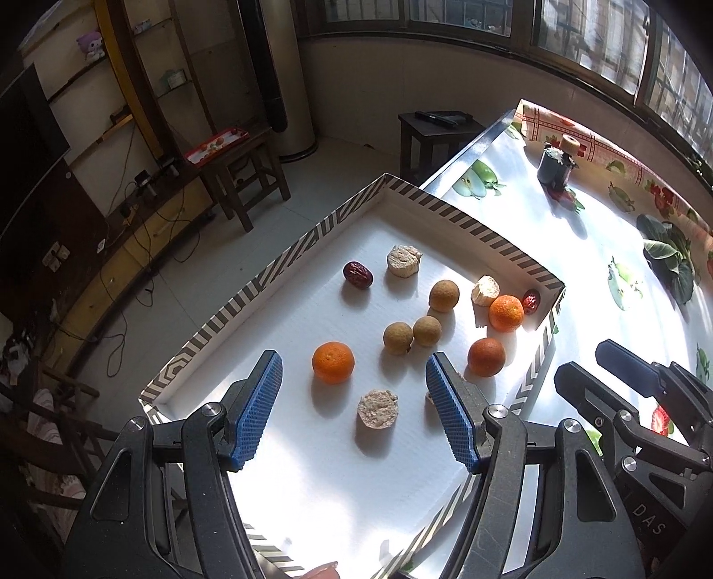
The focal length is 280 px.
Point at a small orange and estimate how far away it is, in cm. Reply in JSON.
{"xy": [333, 360], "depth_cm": 19.1}
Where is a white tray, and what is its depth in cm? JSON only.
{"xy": [330, 489], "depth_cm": 16.5}
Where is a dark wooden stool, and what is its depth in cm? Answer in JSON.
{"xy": [219, 171], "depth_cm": 107.0}
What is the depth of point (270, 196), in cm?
154.3
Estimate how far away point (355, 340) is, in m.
0.23
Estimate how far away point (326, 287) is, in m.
0.25
